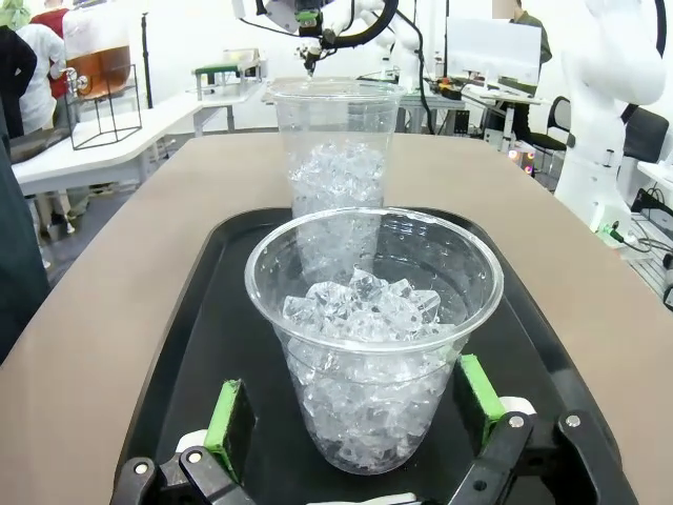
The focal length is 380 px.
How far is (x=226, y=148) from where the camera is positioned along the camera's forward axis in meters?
0.603

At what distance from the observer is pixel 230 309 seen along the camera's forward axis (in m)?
0.274

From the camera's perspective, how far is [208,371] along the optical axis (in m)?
0.224

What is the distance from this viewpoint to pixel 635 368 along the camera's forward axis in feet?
0.709

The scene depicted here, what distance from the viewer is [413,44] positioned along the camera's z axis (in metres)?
1.843

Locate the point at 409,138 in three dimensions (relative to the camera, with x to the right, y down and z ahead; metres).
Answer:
(0.132, -0.223, 0.674)

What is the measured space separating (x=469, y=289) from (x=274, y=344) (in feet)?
0.472

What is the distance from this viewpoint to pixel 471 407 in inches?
4.48

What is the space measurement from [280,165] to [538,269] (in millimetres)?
372

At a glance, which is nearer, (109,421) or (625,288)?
(109,421)

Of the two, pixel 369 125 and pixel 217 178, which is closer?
pixel 369 125

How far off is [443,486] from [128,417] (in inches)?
7.13

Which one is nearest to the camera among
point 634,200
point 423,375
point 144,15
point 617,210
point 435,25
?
point 423,375

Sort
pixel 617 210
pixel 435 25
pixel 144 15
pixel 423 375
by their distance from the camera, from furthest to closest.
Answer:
pixel 435 25 → pixel 144 15 → pixel 617 210 → pixel 423 375

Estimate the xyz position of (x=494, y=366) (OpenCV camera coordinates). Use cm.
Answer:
(10.2, 7.0, 22.7)

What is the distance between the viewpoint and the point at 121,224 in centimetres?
38.8

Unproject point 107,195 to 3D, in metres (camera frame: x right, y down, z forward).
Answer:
(-1.916, -0.530, 2.736)

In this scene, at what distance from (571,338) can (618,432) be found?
0.089 metres

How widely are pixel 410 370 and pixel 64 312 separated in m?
0.293

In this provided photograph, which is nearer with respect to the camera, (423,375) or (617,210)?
(423,375)

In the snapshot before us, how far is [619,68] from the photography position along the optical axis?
1.380 ft

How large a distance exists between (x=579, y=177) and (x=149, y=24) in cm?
373.5

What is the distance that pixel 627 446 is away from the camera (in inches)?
6.48
